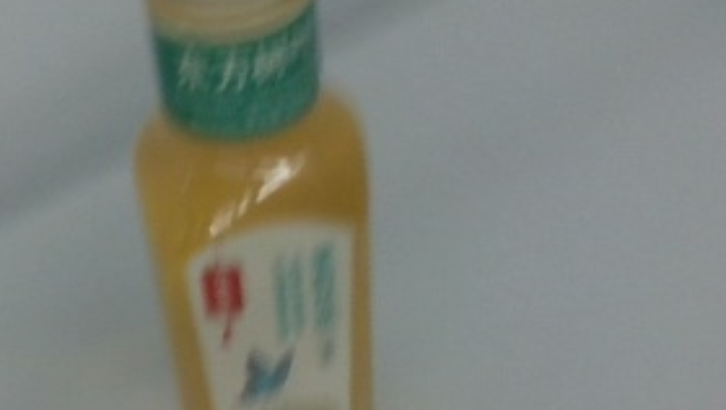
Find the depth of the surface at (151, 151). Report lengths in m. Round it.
0.30 meters
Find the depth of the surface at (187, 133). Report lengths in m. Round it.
0.29 meters
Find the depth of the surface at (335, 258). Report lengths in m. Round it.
0.31 meters
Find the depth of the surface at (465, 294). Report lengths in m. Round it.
0.45 meters
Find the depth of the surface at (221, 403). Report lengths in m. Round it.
0.33 meters
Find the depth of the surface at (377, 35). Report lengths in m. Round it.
0.57 meters
